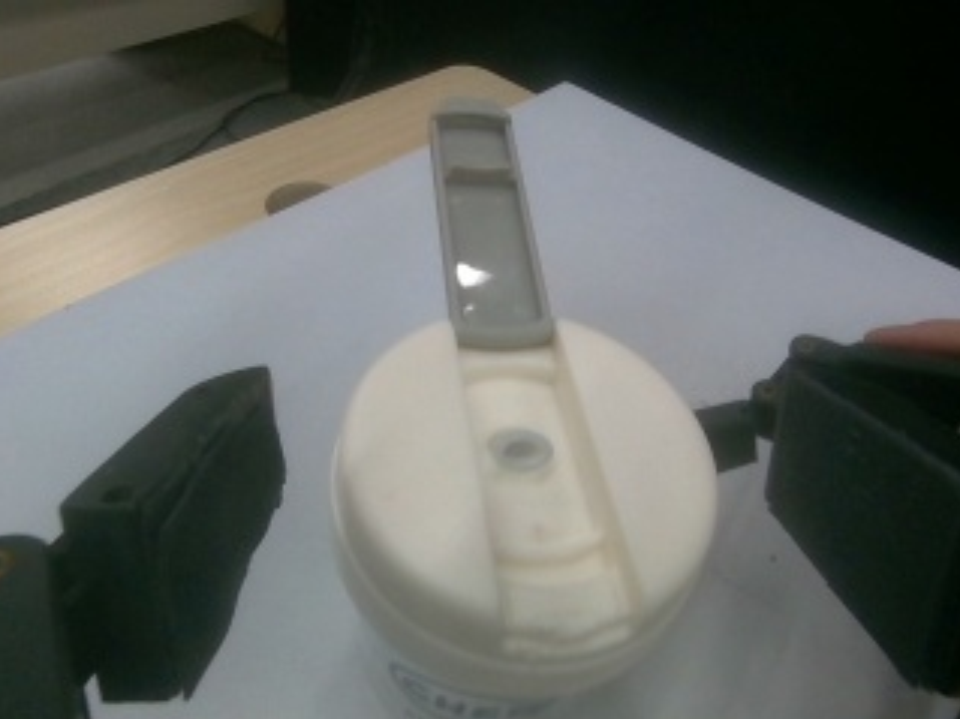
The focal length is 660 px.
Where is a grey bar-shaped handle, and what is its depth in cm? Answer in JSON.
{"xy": [501, 323], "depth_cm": 15.8}
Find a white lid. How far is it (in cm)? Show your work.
Location: (525, 485)
Edges: (335, 508), (714, 508)
Size in pixels = 714 - 335 = 379 px
Actual size: about 7.5 cm
Distance from the camera = focal length * actual size / size in pixels = 660 * 7.5 / 379 = 13.1 cm
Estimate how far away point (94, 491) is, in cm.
6.6
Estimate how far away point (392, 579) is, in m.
0.117
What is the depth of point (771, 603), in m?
0.243
